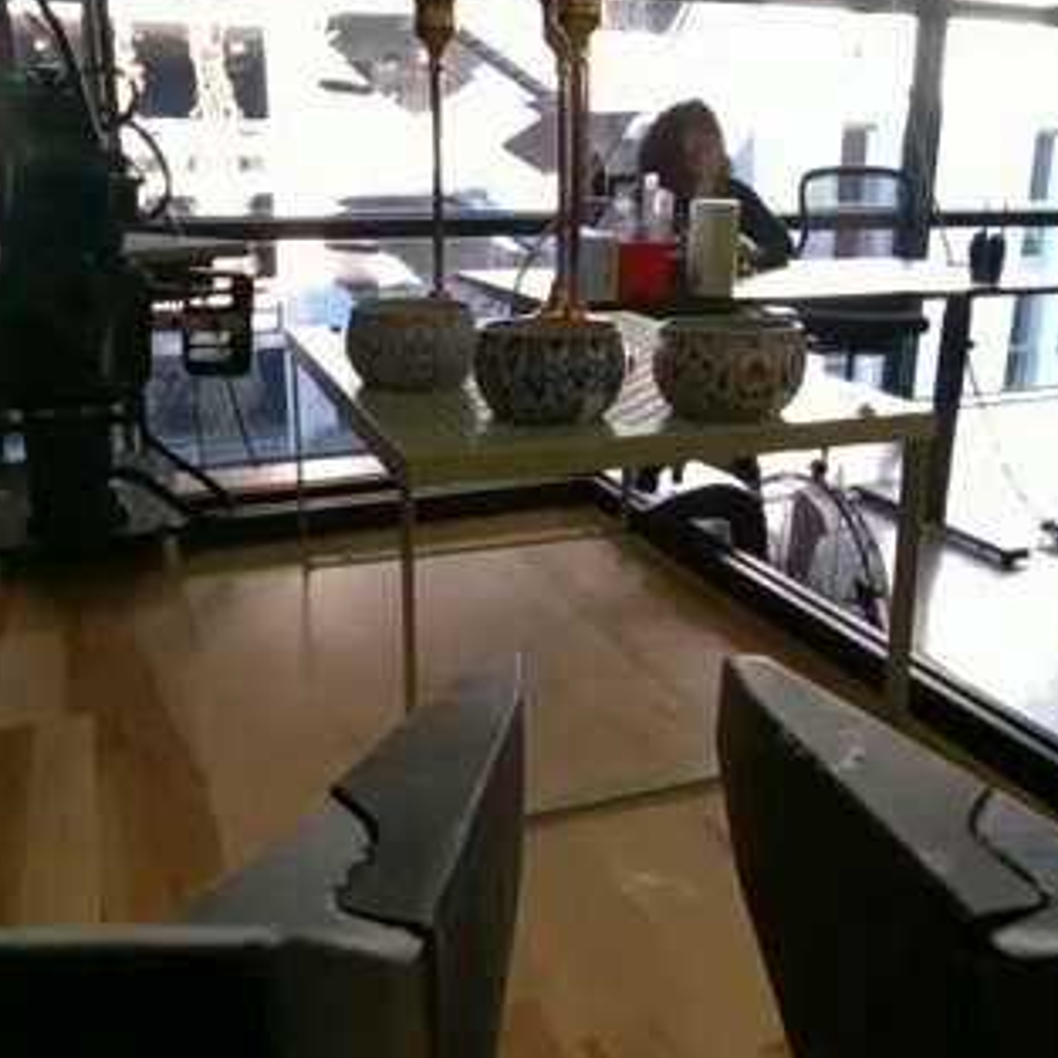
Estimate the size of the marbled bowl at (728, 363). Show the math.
True size ≈ 6.2 cm
Opposite edges: (654, 368), (806, 368)
Size in pixels = 806 - 654 = 152 px
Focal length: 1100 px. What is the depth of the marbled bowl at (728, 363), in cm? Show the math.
Distance from the camera = focal length · true size / size in pixels = 1100 · 6.2 / 152 = 44.9 cm
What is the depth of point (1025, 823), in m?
0.07
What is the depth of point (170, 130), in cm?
364.4
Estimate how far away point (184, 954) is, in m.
0.04
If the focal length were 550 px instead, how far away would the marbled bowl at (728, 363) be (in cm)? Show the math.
Distance from the camera = focal length · true size / size in pixels = 550 · 6.2 / 152 = 22.4 cm
